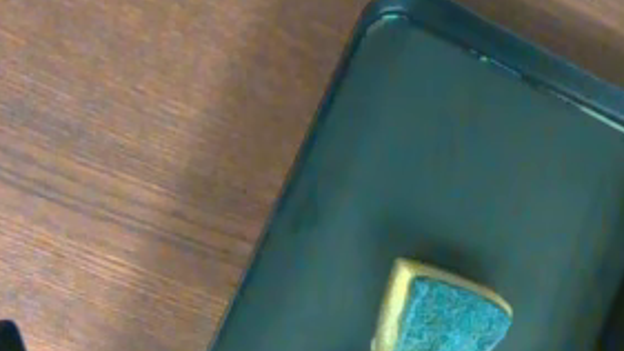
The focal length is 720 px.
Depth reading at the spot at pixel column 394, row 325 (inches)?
about 13.0 inches

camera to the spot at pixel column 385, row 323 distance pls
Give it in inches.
about 13.2 inches

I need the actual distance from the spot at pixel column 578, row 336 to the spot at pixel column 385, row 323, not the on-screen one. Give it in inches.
about 4.0 inches

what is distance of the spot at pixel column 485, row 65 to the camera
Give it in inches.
about 13.5 inches

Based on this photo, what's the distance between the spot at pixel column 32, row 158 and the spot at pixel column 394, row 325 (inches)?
about 6.9 inches

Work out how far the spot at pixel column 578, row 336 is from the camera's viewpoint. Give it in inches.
about 14.1 inches

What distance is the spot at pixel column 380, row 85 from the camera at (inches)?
about 13.4 inches

